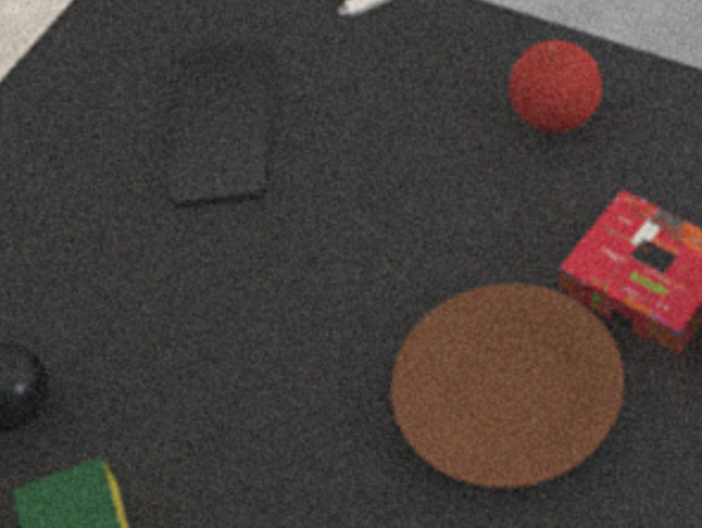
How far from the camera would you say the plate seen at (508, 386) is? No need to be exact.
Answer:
Depth: 95 centimetres.
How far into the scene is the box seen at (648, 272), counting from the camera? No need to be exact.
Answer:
It's 95 centimetres away.
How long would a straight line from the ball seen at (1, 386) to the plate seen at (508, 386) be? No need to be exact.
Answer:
It's about 31 centimetres.
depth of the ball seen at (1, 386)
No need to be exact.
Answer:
Estimated at 95 centimetres.
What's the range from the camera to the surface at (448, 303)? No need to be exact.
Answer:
Somewhere near 97 centimetres.
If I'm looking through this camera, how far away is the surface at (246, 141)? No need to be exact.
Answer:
About 109 centimetres from the camera.
